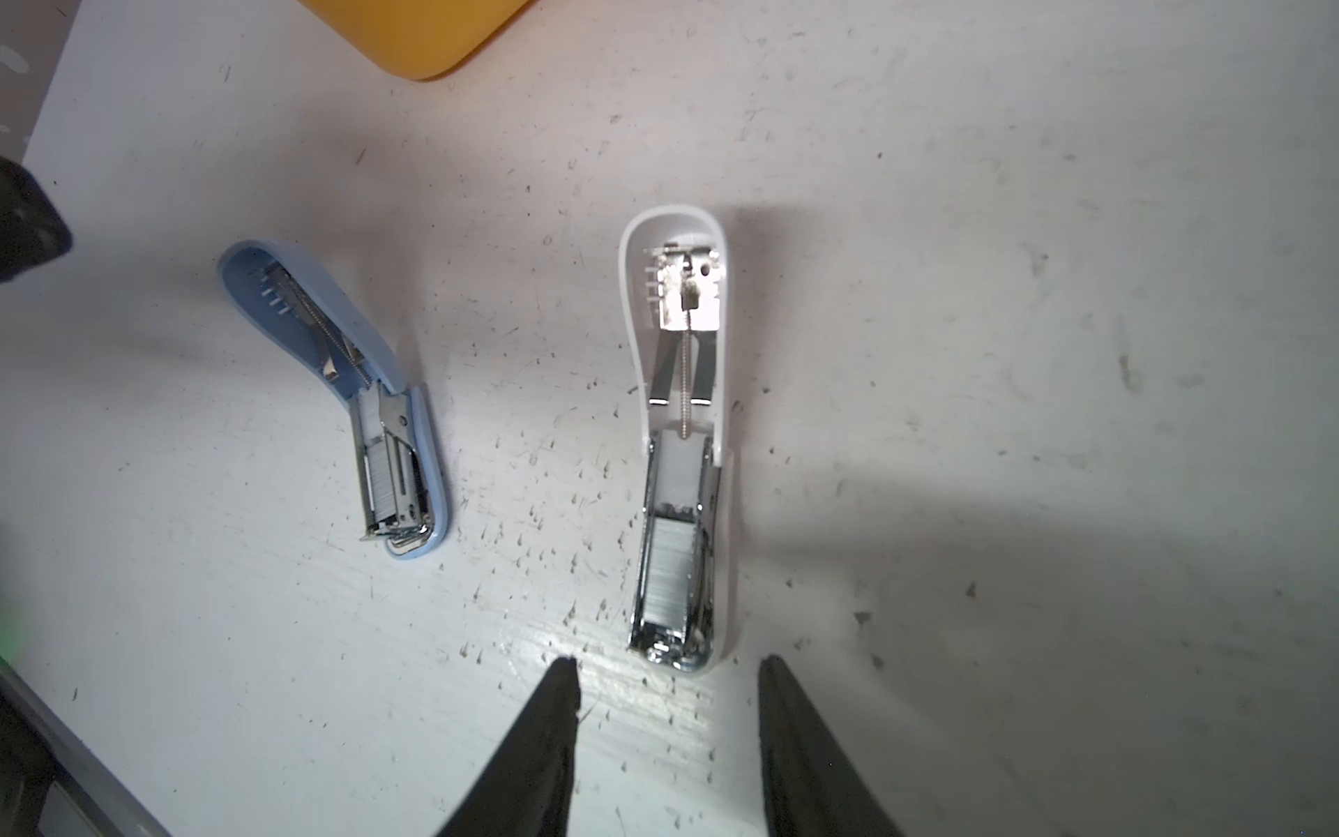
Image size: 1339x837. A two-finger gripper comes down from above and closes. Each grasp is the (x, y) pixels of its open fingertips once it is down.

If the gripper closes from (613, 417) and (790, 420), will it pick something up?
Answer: Yes

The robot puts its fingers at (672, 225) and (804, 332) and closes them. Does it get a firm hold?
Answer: Yes

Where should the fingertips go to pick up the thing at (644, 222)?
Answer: [[623, 453], [771, 470]]

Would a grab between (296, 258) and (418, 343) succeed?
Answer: Yes

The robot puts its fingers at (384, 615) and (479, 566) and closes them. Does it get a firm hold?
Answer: No

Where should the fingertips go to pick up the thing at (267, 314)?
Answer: [[351, 445], [437, 393]]

